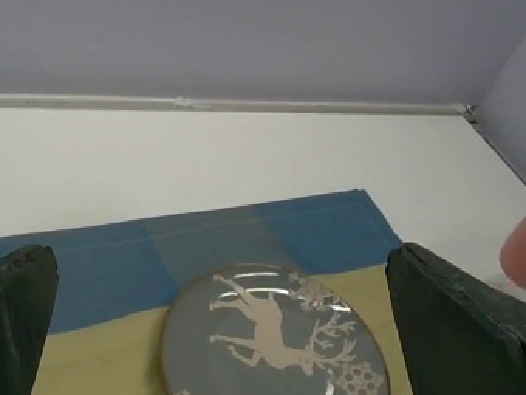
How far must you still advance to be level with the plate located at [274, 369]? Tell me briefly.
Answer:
0.128 m from the fingertips.
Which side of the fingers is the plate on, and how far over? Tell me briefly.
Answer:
From here, 0.032 m right.
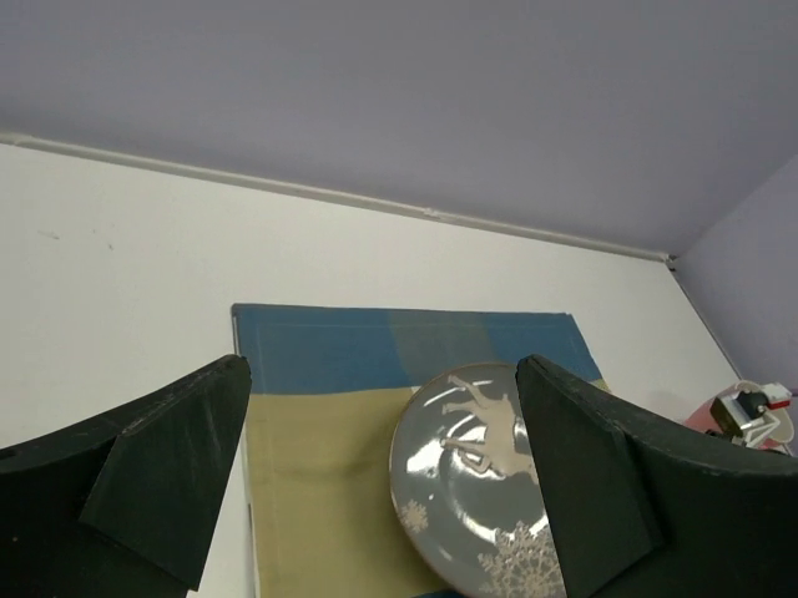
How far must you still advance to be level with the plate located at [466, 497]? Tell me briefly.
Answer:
0.053 m from the fingertips.
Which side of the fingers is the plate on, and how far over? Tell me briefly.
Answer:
From here, 0.061 m right.
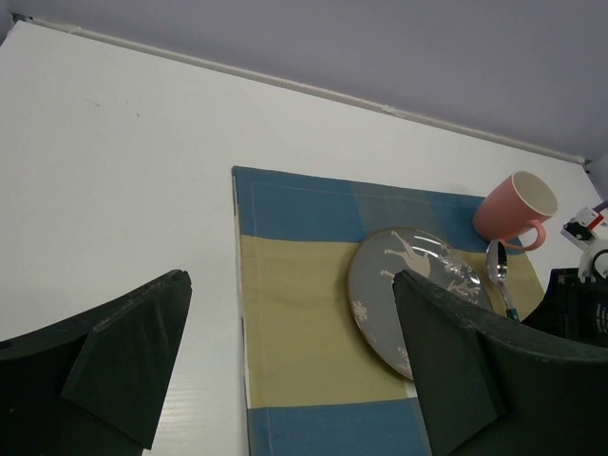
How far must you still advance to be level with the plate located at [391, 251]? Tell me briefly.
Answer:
0.215 m from the fingertips.
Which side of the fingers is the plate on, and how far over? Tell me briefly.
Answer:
From here, 0.121 m right.
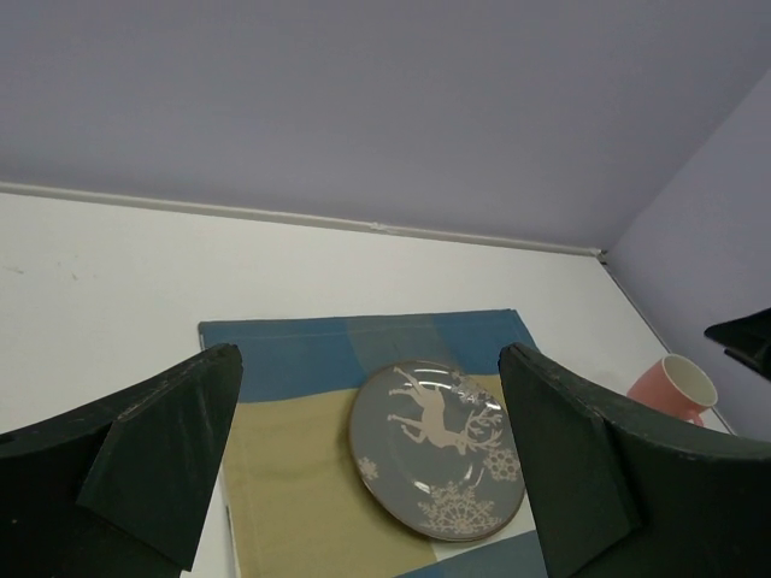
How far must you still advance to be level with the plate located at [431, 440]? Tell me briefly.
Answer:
0.127 m from the fingertips.
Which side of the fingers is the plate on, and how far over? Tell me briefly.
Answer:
From here, 0.055 m right.
